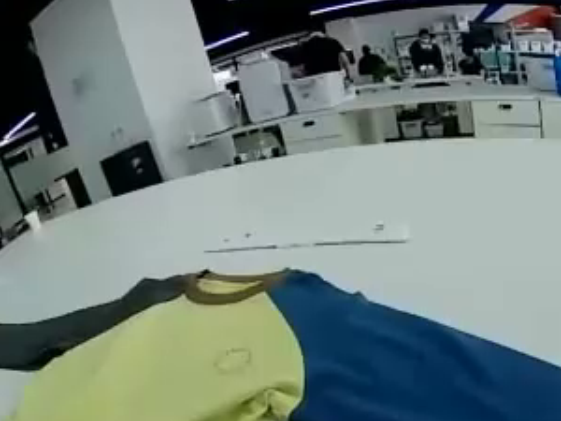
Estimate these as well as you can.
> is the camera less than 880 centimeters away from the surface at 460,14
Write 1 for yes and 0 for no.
1
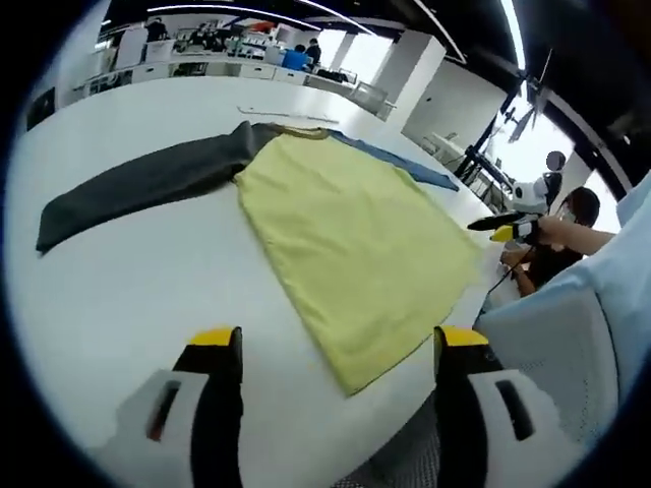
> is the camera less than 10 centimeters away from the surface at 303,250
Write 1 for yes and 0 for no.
0
